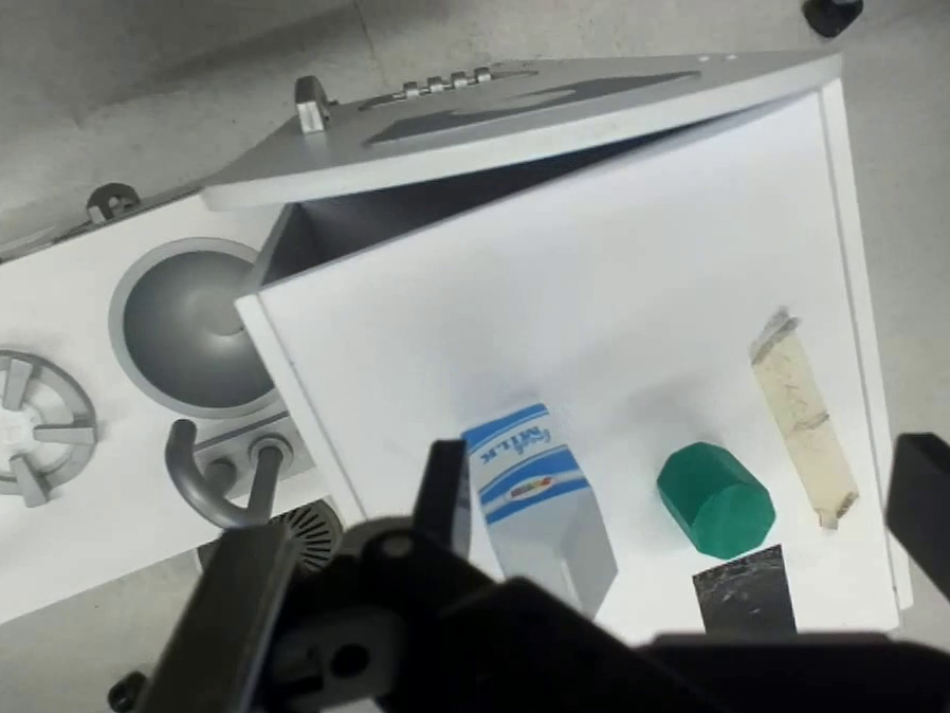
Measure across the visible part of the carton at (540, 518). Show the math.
Physical size ≈ 4.0 cm
Opposite edges: (489, 537), (596, 498)
Size in the image = √((596 − 489)² + (537 − 498)²) = 114 px
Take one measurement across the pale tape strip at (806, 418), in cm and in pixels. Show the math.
Physical size ≈ 2.6 cm
Opposite edges: (778, 429), (828, 411)
Size in the image = √((828 − 778)² + (429 − 411)²) = 53 px
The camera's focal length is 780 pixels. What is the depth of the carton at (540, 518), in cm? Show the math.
Distance = focal length × physical size ÷ size in the image = 780 × 4.0 ÷ 114 = 27.4 cm
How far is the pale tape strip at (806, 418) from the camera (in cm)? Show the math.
Distance = focal length × physical size ÷ size in the image = 780 × 2.6 ÷ 53 = 38.3 cm
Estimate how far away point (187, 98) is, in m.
1.034
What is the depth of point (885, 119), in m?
1.248
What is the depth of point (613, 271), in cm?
33.0
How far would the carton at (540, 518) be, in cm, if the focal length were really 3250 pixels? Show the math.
Distance = focal length × physical size ÷ size in the image = 3250 × 4.0 ÷ 114 = 114.0 cm
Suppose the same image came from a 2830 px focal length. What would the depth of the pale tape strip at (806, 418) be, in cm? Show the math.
Distance = focal length × physical size ÷ size in the image = 2830 × 2.6 ÷ 53 = 138.8 cm
